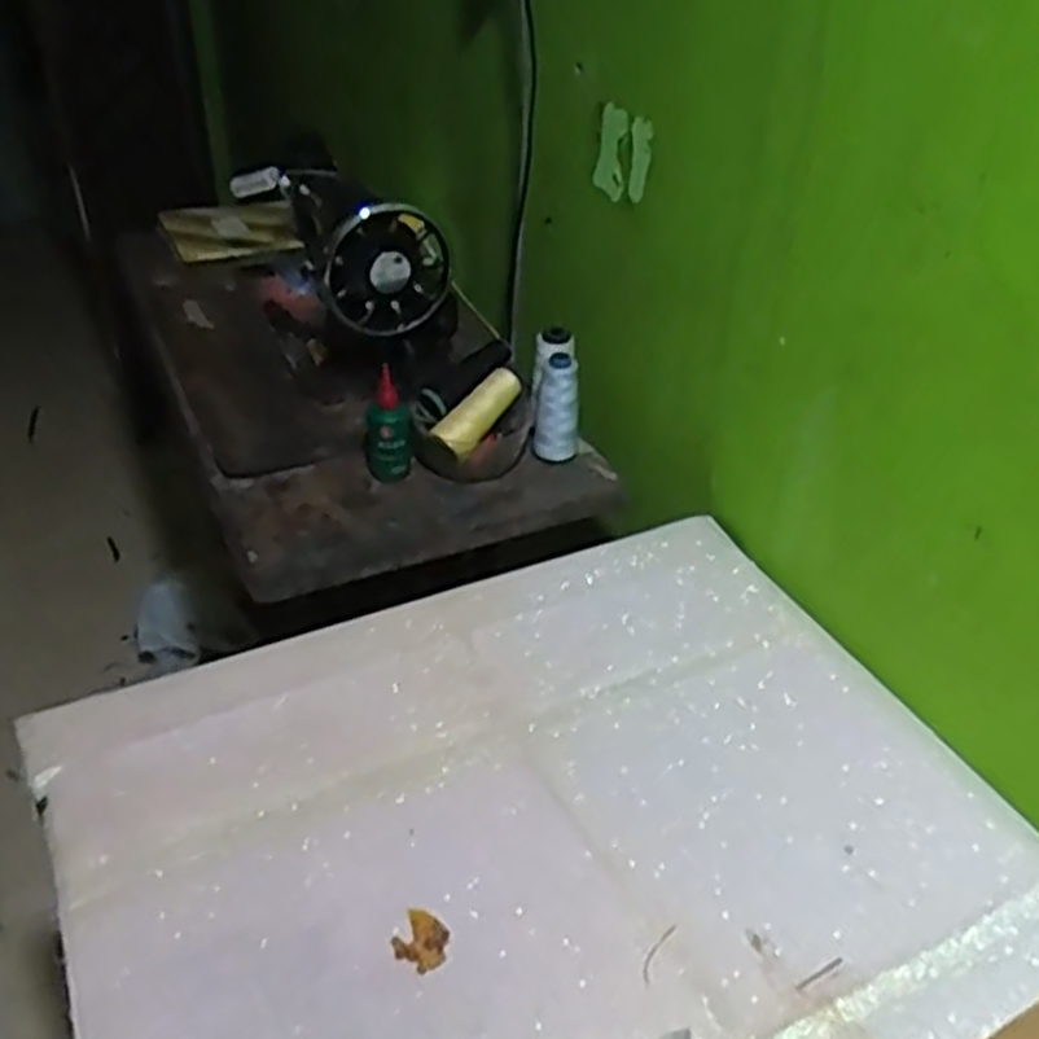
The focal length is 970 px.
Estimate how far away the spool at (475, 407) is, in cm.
99.3
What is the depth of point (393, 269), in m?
0.978
